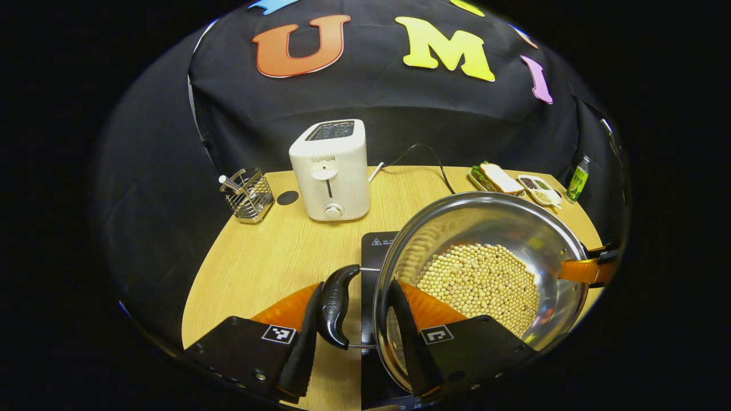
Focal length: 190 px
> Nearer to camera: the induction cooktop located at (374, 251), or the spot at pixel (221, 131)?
induction cooktop located at (374, 251)
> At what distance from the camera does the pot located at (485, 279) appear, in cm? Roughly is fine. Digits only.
17
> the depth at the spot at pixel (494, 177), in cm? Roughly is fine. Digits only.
37
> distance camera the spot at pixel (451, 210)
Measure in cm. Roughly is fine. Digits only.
18
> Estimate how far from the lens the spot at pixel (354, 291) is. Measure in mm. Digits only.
211
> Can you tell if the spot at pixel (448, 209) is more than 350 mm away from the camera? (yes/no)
No
